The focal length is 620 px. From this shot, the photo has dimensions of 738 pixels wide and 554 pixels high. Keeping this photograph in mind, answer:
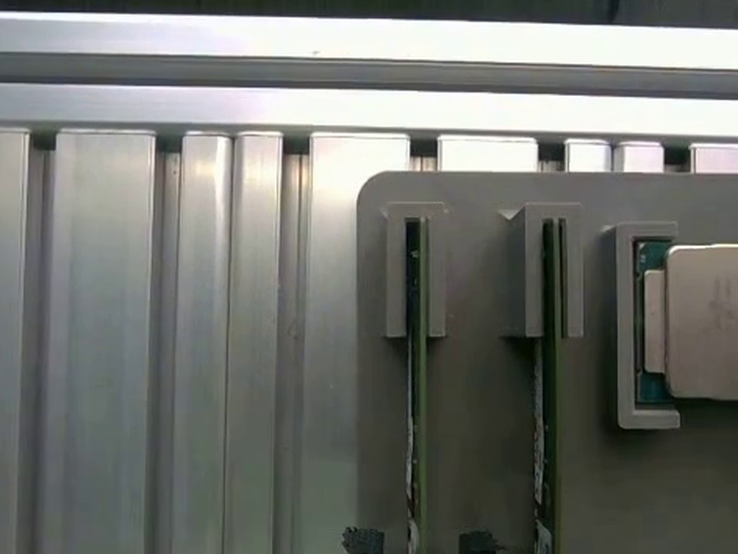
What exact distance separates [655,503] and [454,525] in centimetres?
6.0

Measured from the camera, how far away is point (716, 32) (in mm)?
197

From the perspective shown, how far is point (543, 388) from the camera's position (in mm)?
163

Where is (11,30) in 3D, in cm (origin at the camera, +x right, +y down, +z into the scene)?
(-11.2, -7.7, 20.1)

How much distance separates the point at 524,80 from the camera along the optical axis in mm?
200

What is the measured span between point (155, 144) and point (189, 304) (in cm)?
5.2

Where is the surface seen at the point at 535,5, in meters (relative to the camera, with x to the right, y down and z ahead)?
(0.287, -0.466, 1.078)

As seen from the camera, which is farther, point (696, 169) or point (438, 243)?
point (696, 169)

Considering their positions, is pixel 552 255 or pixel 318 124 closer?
pixel 552 255

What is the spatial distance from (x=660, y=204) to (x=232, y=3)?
1.045 meters

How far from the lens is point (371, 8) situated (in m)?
1.076

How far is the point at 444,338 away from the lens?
18.1cm

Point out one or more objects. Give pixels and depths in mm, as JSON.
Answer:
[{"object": "grey holder", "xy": [487, 406], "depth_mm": 178}, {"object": "square silver processor chip", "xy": [734, 320], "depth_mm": 165}]

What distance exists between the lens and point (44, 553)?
0.187 metres

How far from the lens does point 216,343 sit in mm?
192

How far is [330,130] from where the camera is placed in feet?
0.650

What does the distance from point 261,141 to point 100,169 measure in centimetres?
5.1

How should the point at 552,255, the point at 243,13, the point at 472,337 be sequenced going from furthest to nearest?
1. the point at 243,13
2. the point at 472,337
3. the point at 552,255
